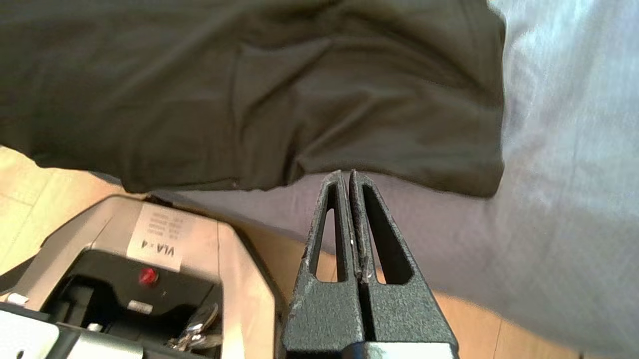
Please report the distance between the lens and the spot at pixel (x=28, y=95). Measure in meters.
Approximately 0.270 meters.

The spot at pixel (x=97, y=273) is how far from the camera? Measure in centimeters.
Approximately 55.9 centimeters.

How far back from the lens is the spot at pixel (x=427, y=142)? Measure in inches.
Approximately 9.2 inches.

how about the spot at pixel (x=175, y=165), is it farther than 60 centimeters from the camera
Nope.

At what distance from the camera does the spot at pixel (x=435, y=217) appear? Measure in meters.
Approximately 0.253 meters.

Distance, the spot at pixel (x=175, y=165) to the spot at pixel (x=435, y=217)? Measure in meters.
Approximately 0.223 meters.

